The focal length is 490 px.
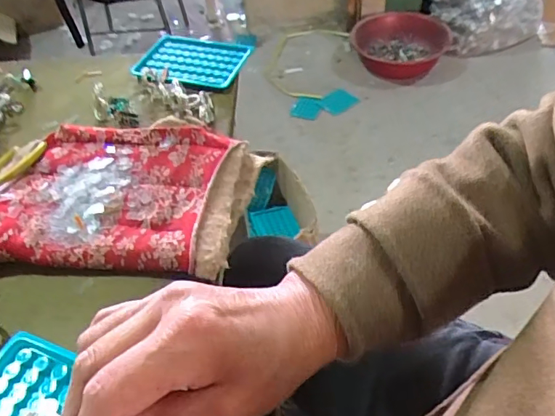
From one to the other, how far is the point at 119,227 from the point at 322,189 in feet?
3.474

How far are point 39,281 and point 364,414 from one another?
291 millimetres

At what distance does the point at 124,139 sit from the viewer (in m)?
0.490

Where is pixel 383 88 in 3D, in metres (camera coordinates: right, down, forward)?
(0.368, -0.413, 1.705)

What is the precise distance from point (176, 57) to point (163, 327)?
0.472 m

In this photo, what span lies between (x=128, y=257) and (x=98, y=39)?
6.114 ft

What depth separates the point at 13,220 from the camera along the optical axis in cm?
41.8

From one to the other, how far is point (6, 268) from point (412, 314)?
0.331 metres

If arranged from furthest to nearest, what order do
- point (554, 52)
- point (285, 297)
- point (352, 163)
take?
point (554, 52) > point (352, 163) > point (285, 297)

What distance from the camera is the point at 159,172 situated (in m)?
0.458

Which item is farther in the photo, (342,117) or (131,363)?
(342,117)

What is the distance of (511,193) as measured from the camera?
0.948 ft

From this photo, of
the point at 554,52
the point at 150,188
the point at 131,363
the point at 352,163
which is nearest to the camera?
the point at 131,363

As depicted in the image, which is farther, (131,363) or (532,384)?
(532,384)

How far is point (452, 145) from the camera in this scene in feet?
5.315

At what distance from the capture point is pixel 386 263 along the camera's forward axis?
26.7 cm

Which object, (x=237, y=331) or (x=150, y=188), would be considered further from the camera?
(x=150, y=188)

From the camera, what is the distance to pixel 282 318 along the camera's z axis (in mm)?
243

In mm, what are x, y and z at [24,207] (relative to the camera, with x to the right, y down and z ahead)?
(-222, 0, 433)

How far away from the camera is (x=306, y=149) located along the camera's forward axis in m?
1.544

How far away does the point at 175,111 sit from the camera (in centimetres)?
51.5

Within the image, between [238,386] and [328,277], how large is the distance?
0.075 metres

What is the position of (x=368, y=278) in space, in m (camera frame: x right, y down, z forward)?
(0.049, 0.038, 0.263)
